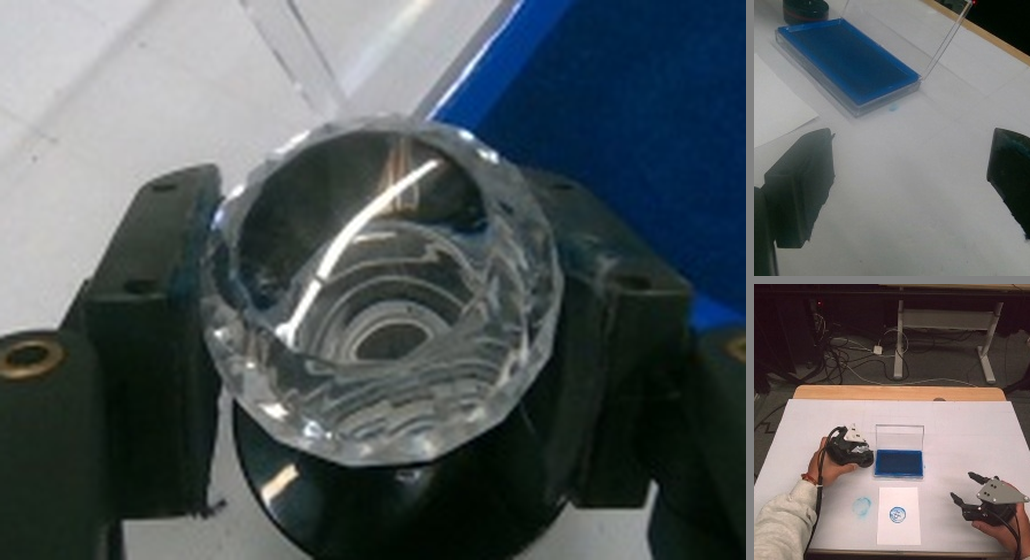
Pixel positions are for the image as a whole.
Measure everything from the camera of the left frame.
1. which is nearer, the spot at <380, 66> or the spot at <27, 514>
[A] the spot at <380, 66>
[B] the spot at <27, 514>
[B] the spot at <27, 514>
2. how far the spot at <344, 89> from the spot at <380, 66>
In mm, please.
9 millimetres
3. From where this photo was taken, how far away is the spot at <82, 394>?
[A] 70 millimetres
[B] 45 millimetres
[A] 70 millimetres
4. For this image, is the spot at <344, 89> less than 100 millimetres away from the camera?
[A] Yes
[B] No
[B] No
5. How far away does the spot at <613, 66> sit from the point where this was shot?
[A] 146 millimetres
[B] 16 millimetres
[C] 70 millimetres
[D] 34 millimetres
[A] 146 millimetres
